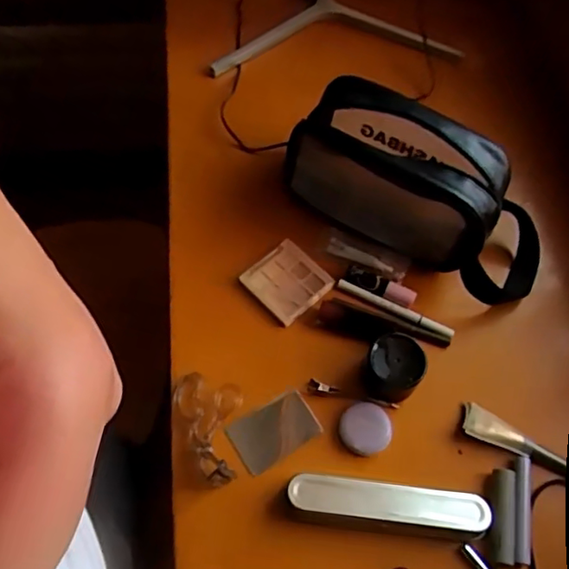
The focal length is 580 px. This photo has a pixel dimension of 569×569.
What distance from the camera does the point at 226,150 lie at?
0.674 m

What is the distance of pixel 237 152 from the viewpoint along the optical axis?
2.210ft

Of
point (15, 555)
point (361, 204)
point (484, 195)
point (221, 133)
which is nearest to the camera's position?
point (15, 555)

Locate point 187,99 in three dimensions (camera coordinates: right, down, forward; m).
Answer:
(-0.114, -0.217, 0.686)

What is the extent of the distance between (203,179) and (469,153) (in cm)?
28.3

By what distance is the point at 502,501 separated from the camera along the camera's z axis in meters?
0.498

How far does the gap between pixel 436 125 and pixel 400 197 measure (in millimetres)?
72

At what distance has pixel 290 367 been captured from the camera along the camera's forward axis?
0.555 m

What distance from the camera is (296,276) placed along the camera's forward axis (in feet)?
1.991

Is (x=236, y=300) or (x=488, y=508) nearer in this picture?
(x=488, y=508)

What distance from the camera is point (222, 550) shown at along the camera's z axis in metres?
0.480

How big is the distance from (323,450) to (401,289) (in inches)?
6.95

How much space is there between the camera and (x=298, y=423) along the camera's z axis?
0.543 meters

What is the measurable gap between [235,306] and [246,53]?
0.346m

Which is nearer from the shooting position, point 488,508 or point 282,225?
point 488,508

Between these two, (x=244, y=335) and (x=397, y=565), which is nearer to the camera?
(x=397, y=565)

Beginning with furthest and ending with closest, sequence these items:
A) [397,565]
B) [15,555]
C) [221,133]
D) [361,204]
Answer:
[221,133]
[361,204]
[397,565]
[15,555]

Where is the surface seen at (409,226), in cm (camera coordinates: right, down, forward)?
(12.3, -5.7, 57.7)

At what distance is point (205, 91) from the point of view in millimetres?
706

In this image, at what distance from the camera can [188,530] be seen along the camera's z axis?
1.599ft

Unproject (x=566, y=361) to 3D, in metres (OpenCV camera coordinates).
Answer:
(0.494, 0.135, 1.021)

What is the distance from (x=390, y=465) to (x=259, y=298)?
0.200 meters

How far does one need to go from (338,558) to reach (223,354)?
0.206 meters
